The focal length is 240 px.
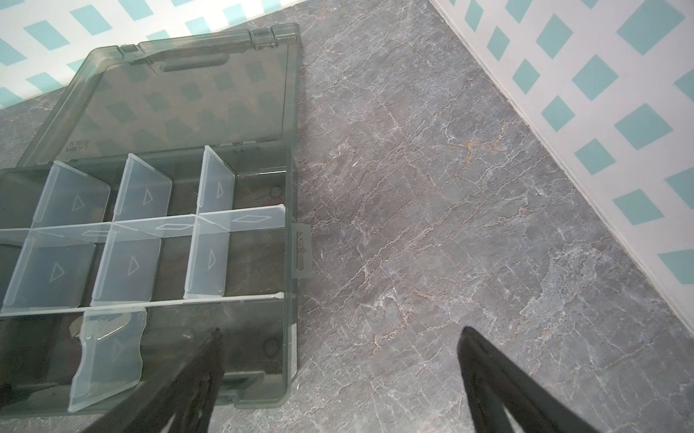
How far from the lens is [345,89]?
0.307m

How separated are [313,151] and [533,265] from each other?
0.801ft

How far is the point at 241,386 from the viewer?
0.577 ft

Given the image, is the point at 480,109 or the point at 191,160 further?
the point at 480,109

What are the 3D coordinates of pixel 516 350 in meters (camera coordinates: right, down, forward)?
(0.147, 0.113, 0.204)

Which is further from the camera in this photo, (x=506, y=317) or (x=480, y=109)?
(x=480, y=109)

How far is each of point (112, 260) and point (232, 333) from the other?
0.372ft

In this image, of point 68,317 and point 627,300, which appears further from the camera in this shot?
point 68,317

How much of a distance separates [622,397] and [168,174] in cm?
44.6

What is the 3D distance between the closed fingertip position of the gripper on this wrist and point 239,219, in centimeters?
15.7

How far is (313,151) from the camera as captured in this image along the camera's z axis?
11.08 inches

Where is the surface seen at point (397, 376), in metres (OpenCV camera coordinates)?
(0.048, 0.133, 0.203)

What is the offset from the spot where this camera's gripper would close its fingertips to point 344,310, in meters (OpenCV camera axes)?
(0.005, 0.038, 0.129)

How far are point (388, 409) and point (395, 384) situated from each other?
0.058ft

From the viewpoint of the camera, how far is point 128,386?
0.201m

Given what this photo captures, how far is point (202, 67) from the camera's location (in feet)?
1.095

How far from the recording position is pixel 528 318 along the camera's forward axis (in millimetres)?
211

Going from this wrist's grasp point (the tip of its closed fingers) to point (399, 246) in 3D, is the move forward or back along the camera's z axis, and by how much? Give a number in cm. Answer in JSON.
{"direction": "forward", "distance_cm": 14.4}

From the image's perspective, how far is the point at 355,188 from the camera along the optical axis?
262 mm

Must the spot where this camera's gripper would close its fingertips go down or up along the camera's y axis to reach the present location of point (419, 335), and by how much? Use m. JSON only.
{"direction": "down", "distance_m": 0.055}

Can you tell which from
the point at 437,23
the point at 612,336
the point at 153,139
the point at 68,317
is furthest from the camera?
the point at 437,23

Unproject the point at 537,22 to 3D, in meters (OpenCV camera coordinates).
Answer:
(0.221, -0.194, 0.272)

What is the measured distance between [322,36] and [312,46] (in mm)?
21

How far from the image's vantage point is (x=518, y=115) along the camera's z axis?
27.8cm

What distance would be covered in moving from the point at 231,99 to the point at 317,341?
0.285 meters

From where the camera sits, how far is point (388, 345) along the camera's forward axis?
21.1cm

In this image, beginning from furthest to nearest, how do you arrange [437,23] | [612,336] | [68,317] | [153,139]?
[437,23], [153,139], [68,317], [612,336]
